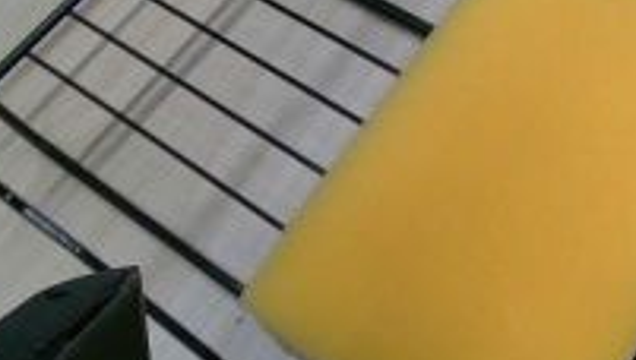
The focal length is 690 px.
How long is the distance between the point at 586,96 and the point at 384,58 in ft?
0.352

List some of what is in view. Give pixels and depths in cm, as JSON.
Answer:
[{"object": "yellow sponge", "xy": [533, 194], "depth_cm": 13.2}]

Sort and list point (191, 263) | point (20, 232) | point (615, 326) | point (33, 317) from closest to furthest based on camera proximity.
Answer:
point (33, 317) < point (615, 326) < point (191, 263) < point (20, 232)

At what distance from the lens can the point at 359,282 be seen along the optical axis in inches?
5.23

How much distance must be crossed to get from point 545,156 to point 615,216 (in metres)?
0.019

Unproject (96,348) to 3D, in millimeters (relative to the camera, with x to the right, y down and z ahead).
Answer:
(-24, 19, 79)

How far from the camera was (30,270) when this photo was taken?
22.8cm

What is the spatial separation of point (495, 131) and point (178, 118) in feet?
0.438

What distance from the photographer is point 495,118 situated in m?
0.141

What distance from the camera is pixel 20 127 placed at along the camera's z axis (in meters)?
0.247

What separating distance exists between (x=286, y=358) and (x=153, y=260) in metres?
0.055

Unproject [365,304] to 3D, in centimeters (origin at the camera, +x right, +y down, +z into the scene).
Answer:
(0.9, 2.4, 13.1)

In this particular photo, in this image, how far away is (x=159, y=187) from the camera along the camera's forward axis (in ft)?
0.764

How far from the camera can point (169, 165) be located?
0.236m

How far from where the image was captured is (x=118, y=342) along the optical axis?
84 mm

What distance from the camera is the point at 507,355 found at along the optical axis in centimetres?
12.0

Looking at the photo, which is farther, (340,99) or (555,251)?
(340,99)
